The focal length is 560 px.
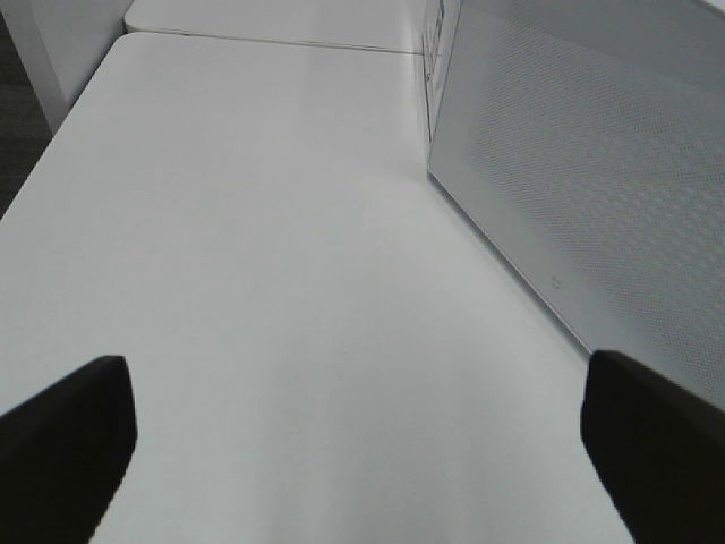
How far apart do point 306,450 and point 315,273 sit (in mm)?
129

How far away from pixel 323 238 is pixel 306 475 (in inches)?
6.98

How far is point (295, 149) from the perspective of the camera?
19.61 inches

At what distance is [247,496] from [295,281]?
14.7 centimetres

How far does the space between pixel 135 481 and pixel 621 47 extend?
1.113ft

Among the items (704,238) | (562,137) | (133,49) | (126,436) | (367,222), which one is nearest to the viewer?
(126,436)

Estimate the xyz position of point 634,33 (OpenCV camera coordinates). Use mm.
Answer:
(133, -103, 273)

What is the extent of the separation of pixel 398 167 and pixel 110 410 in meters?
0.402

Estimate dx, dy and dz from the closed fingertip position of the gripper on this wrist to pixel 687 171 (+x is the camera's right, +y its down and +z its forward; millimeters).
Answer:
(155, -68, 147)

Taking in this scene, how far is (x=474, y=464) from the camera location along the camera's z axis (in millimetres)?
319

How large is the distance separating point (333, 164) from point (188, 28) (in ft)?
0.922

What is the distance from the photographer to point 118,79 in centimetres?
55.3

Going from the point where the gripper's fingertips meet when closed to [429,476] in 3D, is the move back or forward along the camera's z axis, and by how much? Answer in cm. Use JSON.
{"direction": "forward", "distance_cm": 19.2}

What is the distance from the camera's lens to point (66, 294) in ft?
1.253

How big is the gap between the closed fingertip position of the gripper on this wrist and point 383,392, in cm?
23.2

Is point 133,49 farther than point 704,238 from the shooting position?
Yes

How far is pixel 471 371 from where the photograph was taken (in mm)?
358

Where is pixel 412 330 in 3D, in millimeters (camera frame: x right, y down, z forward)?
(35, 56, 377)

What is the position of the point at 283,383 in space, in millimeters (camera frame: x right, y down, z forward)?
(-47, 84, 346)

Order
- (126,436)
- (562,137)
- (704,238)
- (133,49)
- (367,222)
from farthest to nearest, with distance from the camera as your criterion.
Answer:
(133,49) > (367,222) > (562,137) > (704,238) > (126,436)

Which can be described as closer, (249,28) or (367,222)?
(367,222)

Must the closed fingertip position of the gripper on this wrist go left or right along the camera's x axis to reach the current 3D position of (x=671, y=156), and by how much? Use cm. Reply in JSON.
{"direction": "right", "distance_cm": 15.1}

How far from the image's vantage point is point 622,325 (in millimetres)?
338

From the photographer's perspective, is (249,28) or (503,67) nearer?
(503,67)

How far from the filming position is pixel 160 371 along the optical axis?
1.140ft

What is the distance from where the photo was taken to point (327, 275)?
0.404 meters

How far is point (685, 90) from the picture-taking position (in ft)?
0.844
